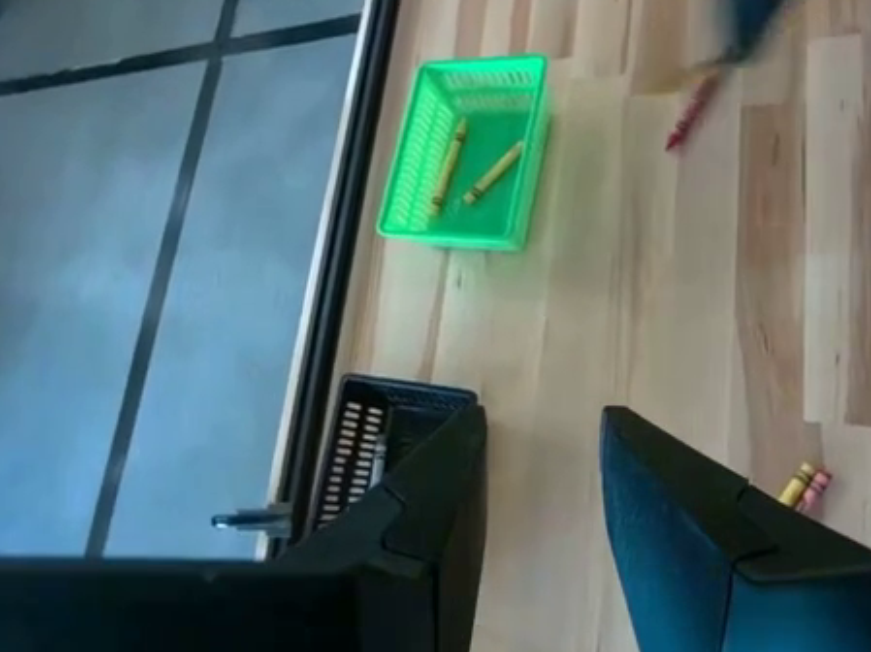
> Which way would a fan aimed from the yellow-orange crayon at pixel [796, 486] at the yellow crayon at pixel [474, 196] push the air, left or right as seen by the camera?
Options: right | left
left
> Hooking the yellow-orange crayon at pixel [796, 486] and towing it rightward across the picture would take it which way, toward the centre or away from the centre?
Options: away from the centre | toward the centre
away from the centre
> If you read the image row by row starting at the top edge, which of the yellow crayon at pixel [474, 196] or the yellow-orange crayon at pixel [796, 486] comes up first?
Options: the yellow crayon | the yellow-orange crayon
the yellow crayon
